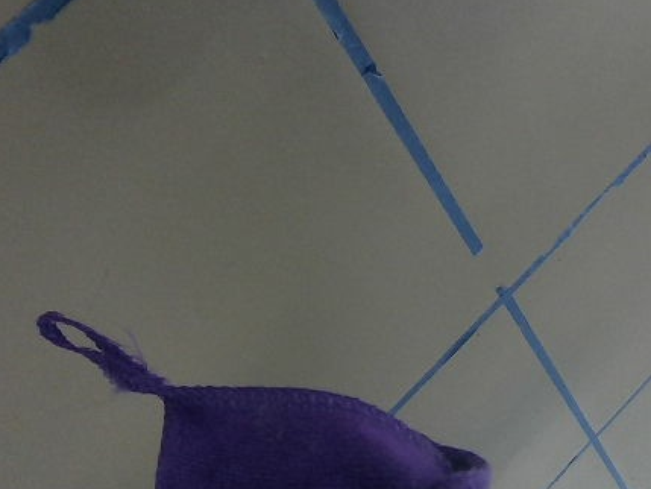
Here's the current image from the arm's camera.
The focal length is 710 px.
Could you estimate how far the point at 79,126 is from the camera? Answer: About 30.6 cm
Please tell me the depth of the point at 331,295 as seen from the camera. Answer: About 45.0 cm
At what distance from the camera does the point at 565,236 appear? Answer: About 57.4 cm
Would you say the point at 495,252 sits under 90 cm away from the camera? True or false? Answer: True
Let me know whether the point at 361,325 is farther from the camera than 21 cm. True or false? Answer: True
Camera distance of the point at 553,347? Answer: About 66.4 cm
